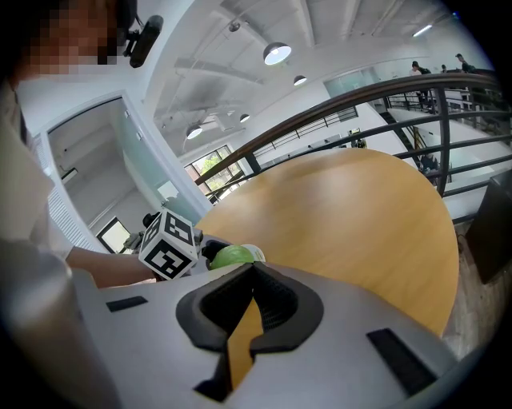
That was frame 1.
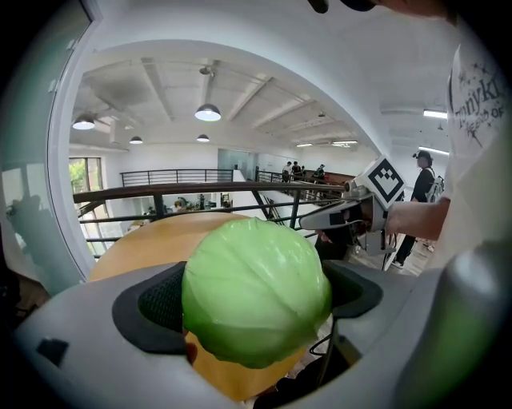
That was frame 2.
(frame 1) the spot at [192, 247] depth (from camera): 17.0 centimetres
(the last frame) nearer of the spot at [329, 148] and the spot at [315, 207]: the spot at [315, 207]
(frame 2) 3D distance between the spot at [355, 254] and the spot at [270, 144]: 718.2 centimetres
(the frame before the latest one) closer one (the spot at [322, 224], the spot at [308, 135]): the spot at [322, 224]
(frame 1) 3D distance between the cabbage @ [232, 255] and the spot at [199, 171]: 535.1 centimetres
